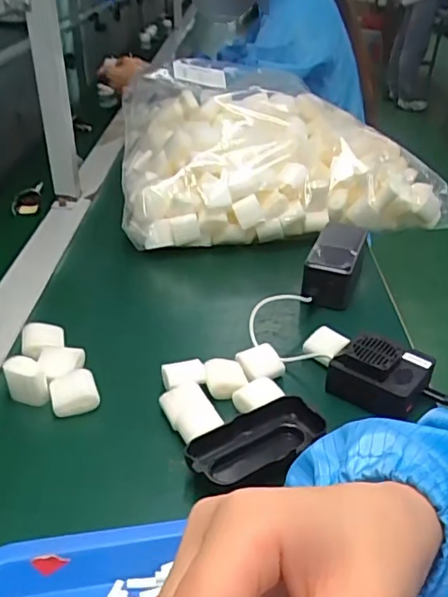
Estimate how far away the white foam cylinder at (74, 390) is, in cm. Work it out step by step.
Edge pixels: (50, 402), (97, 387)
True size ≈ 4.1 cm
Size in the image = √((97 − 50)² + (402 − 387)²) = 49 px
Focal length ≈ 560 px
Distance from the camera = focal length × true size / size in the image = 560 × 4.1 / 49 = 46.9 cm
